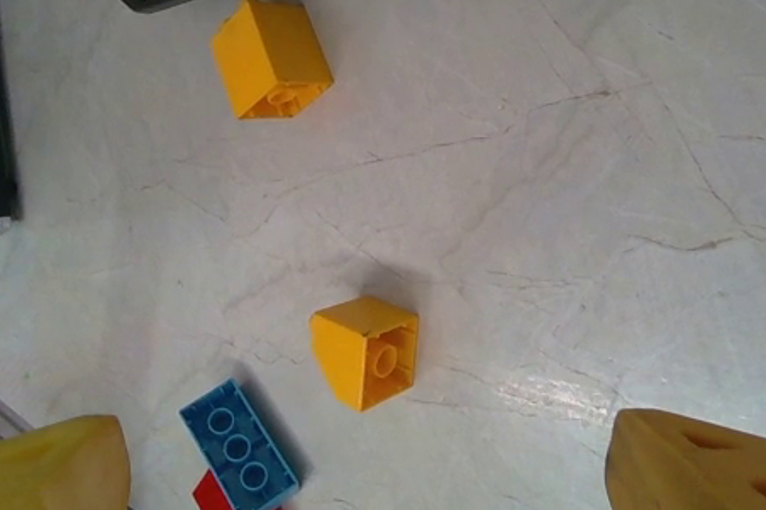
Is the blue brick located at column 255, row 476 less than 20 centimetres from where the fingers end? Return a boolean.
False
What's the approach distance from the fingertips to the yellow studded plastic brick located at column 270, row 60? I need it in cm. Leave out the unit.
19
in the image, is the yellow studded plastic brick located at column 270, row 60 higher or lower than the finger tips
Higher
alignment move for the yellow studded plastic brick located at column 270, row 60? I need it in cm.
left by 4; up by 1
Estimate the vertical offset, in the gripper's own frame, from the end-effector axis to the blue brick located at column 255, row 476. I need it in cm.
down by 19
